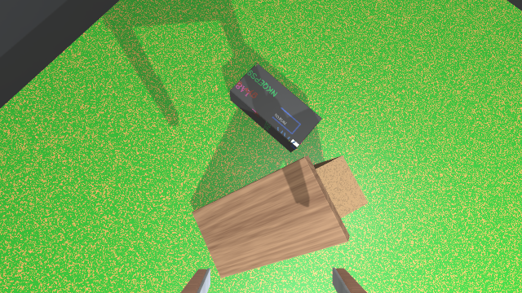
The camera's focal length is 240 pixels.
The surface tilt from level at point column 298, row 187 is 36°.
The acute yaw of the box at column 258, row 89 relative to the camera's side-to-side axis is 41°.
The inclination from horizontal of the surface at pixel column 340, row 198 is 0°.
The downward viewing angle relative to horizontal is 78°.
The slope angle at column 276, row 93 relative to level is 0°.
